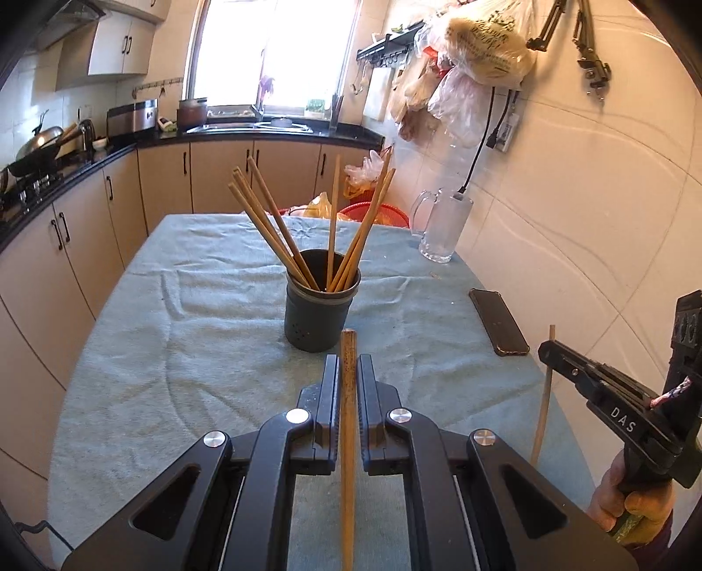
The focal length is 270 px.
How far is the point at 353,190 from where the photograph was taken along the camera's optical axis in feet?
4.236

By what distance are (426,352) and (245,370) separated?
241mm

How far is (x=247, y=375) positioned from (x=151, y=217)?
5.291 ft

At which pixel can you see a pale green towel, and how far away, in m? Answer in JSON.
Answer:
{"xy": [197, 350], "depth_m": 0.285}

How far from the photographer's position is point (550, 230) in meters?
0.456

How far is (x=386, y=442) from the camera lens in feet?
0.235

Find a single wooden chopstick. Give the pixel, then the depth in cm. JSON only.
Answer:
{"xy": [348, 439], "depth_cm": 11.4}

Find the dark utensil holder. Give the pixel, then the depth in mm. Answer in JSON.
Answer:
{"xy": [320, 309], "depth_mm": 278}

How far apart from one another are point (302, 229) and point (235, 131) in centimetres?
105.6

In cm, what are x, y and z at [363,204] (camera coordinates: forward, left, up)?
(103.4, -5.7, 34.9)

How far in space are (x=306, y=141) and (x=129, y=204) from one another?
1.057 m

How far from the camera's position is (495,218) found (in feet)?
2.053

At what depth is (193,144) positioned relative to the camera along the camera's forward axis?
3.638 ft

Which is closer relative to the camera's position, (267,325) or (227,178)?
(267,325)

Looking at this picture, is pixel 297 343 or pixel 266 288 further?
pixel 266 288

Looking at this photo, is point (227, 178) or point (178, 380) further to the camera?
point (227, 178)

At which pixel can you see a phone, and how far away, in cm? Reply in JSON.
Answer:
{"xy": [498, 323], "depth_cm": 43.3}

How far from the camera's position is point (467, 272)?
1.860ft

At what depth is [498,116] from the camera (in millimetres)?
537

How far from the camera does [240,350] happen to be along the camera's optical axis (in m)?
0.303

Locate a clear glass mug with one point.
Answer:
[442, 226]

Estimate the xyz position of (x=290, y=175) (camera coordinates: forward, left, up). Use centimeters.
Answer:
(137.4, 32.4, 64.9)
